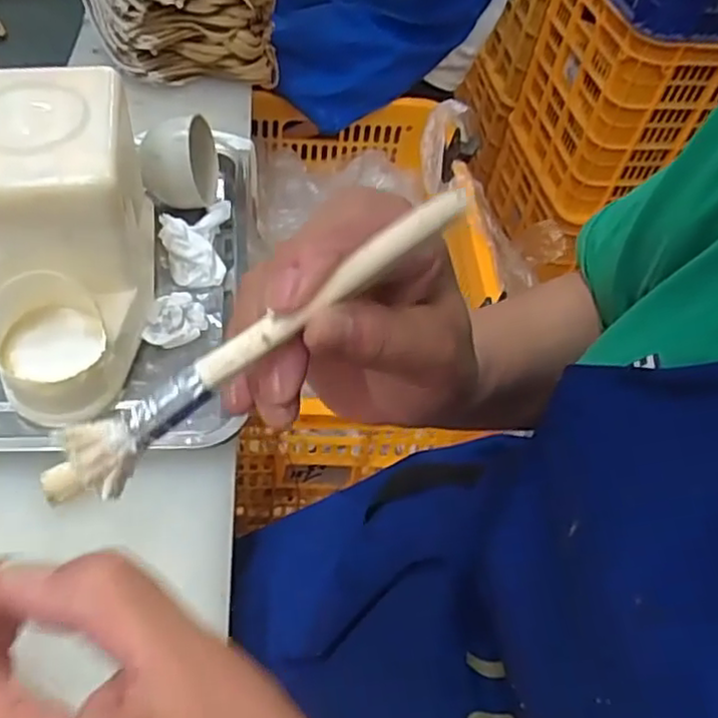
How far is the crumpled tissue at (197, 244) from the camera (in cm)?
65.2
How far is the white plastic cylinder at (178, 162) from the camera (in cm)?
69.2
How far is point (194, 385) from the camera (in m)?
0.196
